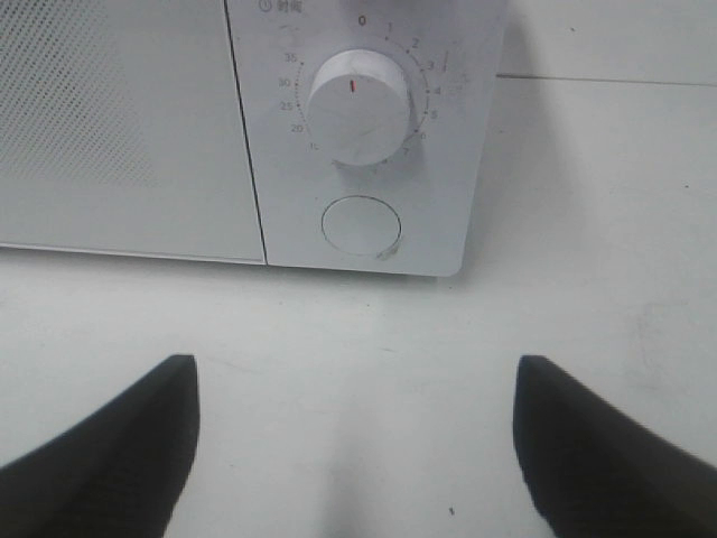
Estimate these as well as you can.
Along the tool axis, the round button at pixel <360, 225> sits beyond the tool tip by 0.135 m.
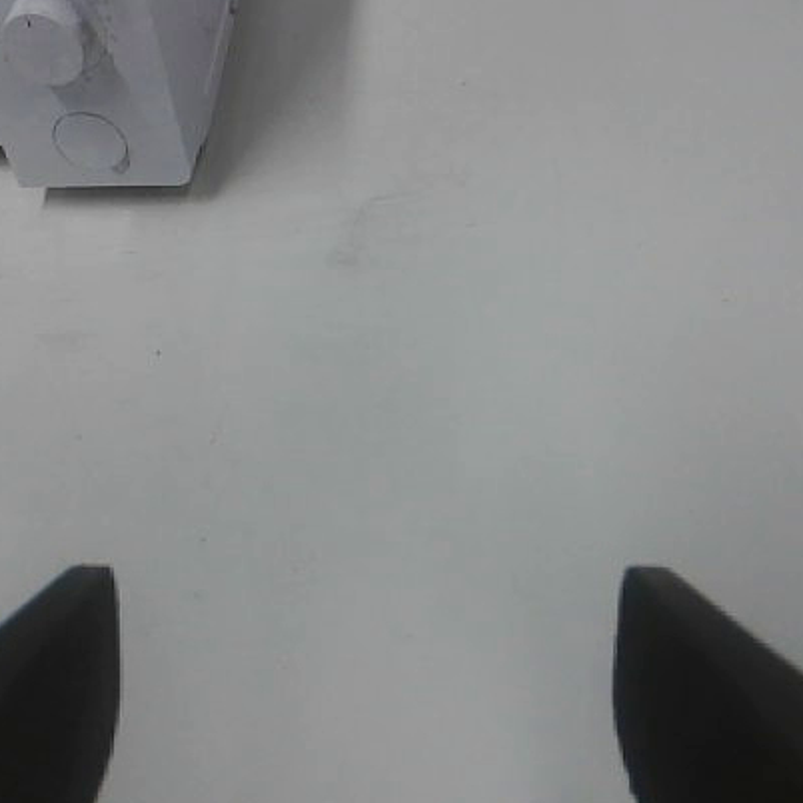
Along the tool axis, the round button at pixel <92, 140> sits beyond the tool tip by 0.409 m.
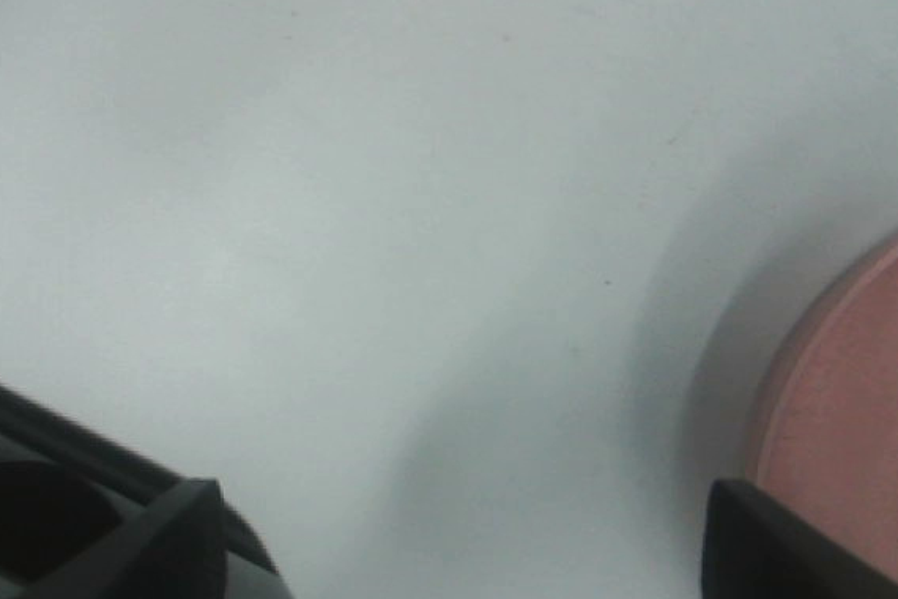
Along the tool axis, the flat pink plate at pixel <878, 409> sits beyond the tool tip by 0.118 m.
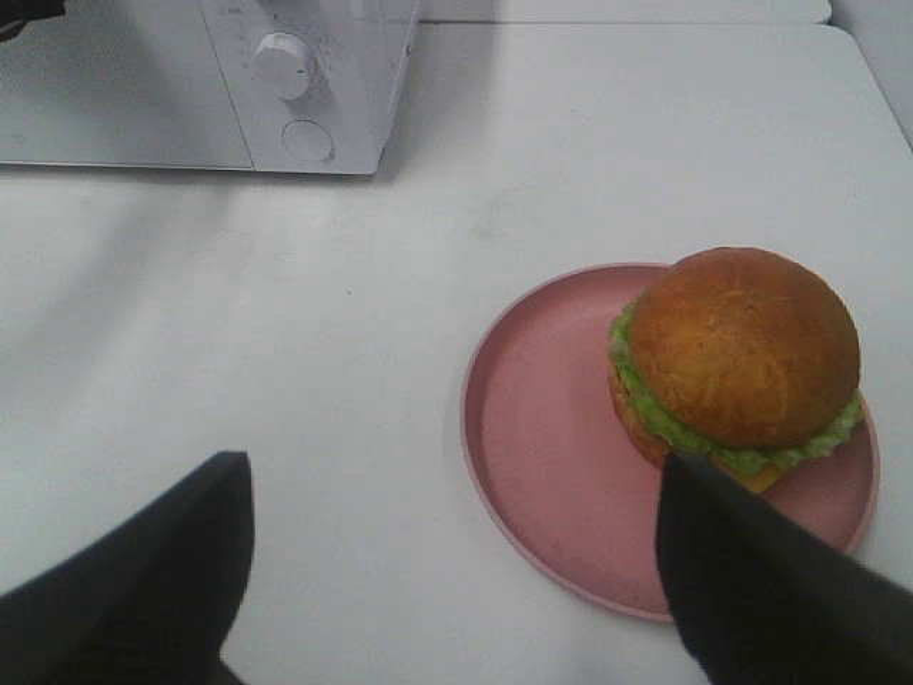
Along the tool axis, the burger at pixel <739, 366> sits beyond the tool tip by 0.176 m.
